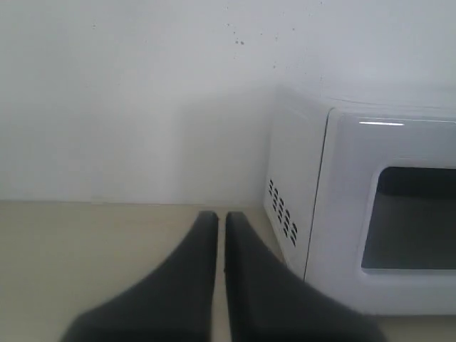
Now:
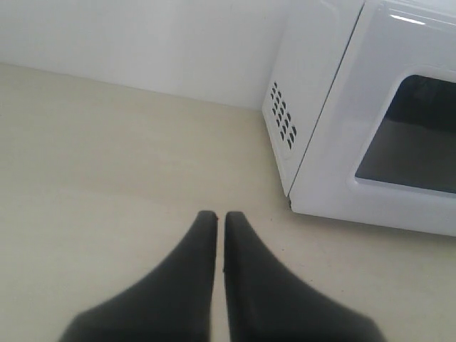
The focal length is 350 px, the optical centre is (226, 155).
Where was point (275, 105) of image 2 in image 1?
[274, 202]
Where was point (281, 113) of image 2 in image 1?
[280, 210]
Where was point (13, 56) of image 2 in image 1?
[28, 191]
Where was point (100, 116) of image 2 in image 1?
[110, 237]
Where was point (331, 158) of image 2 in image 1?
[333, 252]
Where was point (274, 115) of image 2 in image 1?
[275, 212]
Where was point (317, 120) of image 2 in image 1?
[312, 216]
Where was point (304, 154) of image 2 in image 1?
[308, 250]
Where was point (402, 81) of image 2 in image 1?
[379, 174]
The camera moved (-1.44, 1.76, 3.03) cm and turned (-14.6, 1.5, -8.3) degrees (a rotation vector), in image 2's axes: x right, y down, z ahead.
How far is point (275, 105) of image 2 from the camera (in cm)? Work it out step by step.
In image 1: (274, 202)
Lens distortion: small
Without the rotation = (274, 202) rotated by (14.6, -1.5, 8.3) degrees = (264, 118)
Parallax in y = 118 - 105 = 13 px
Pixels from centre = 118 - 155 = -37 px
Depth = (focal length * move down - pixels from centre * move ahead) / parallax = (350 * 1.76 - (-37) * 3.03) / 13 = (616 - (-112.11)) / 13 = 728.11 / 13 = 56.0 cm
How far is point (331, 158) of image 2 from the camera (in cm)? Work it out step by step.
In image 1: (333, 252)
Lens distortion: small
Without the rotation = (333, 252) rotated by (14.6, -1.5, 8.3) degrees = (311, 173)
Parallax in x = 311 - 331 = -20 px
Pixels from centre = 311 - 226 = 85 px
Depth = (focal length * move right - pixels from centre * move ahead) / parallax = (350 * (-1.44) - 85 * 3.03) / (-20) = (-504 - 257.55) / (-20) = -761.55 / (-20) = 38.1 cm
